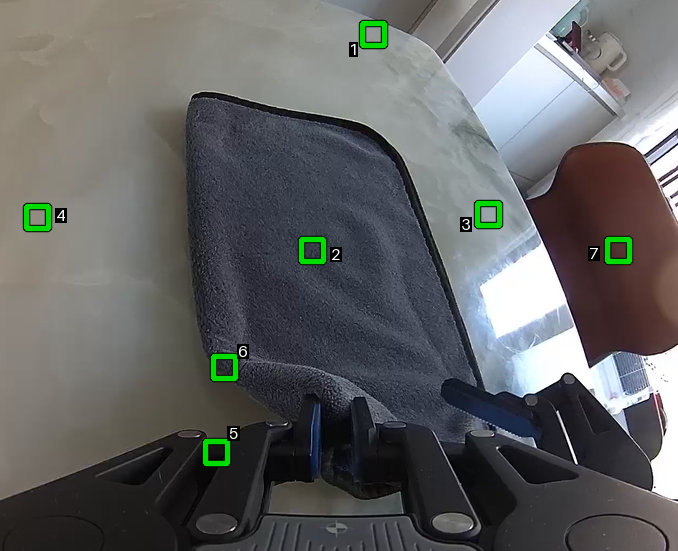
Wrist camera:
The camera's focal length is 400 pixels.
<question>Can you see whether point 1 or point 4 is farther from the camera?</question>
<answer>Point 1.</answer>
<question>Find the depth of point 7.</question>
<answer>678 mm.</answer>
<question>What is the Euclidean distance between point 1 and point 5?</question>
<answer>603 mm.</answer>
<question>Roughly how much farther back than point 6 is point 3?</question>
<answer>232 mm.</answer>
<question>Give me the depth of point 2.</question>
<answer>255 mm.</answer>
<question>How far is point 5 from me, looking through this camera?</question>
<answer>85 mm.</answer>
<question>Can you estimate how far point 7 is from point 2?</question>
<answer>722 mm.</answer>
